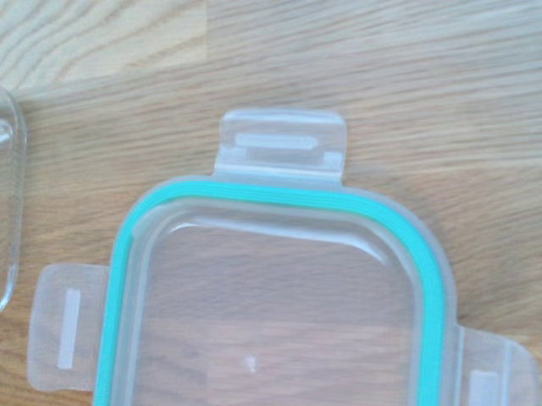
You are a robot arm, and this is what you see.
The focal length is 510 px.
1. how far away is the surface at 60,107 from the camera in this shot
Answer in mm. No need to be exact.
Estimated at 226 mm.
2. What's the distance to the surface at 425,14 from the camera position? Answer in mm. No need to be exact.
The camera is 174 mm from the surface at 425,14.
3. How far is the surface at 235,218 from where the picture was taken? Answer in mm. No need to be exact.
It's roughly 191 mm from the lens.
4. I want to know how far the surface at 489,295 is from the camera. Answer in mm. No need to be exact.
159 mm.
